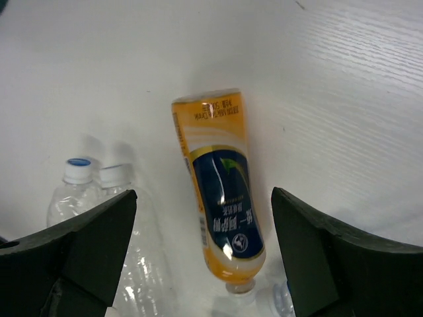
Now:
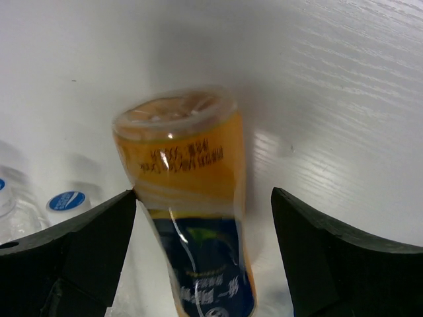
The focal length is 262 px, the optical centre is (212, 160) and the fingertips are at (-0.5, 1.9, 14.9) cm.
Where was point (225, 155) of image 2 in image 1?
[239, 112]
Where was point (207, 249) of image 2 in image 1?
[232, 177]
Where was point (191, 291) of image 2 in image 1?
[221, 220]
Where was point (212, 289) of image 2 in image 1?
[235, 216]
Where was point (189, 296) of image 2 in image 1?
[219, 225]
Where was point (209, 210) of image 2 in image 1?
[232, 145]
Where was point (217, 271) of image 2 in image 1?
[238, 199]
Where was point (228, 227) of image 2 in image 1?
[243, 163]
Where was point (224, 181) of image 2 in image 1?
[239, 126]
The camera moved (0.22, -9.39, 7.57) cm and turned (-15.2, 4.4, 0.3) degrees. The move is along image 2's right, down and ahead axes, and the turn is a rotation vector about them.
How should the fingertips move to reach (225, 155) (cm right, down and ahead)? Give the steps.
In image 1: (239, 112)
Lens distortion: small
Corrected for the turn = (239, 112) rotated by (15.2, -4.4, -0.3) degrees = (220, 35)
Parallax in y = 35 - 155 = -120 px
Pixels from centre = 35 - 160 = -125 px
Depth = (focal length × move down - pixels from centre × move ahead) / parallax = (262 × (-9.39) - (-125) × 7.57) / (-120) = (-2460.18 - (-946.25)) / (-120) = -1513.93 / (-120) = 12.6 cm
Right of the camera = (x - centre x) × depth / focal length = (225 - 212) × 12.6 / 262 = 0.6 cm
Down from the camera = (y - centre y) × depth / focal length = (155 - 160) × 12.6 / 262 = -0.2 cm
From the fingertips = (right, down, depth) - fingertips = (0.6, -0.2, 12.6) - (-0.5, 1.9, 14.9) = (1.1, -2.1, -2.3) cm
Is that point where the fingertips would close? no
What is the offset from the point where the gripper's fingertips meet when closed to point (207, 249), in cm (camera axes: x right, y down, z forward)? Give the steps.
In image 1: (232, 177)
Lens distortion: small
Corrected for the turn = (232, 177) rotated by (15.2, -4.4, -0.3) degrees = (212, 107)
Parallax in y = 107 - 249 = -142 px
Pixels from centre = 107 - 160 = -53 px
Depth = (focal length × move down - pixels from centre × move ahead) / parallax = (262 × (-9.39) - (-53) × 7.57) / (-142) = (-2460.18 - (-401.21)) / (-142) = -2058.97 / (-142) = 14.5 cm
Right of the camera = (x - centre x) × depth / focal length = (207 - 212) × 14.5 / 262 = -0.3 cm
Down from the camera = (y - centre y) × depth / focal length = (249 - 160) × 14.5 / 262 = 4.9 cm
From the fingertips = (right, down, depth) - fingertips = (-0.3, 4.9, 14.5) - (-0.5, 1.9, 14.9) = (0.2, 3.0, -0.4) cm
Is that point where the fingertips would close? maybe
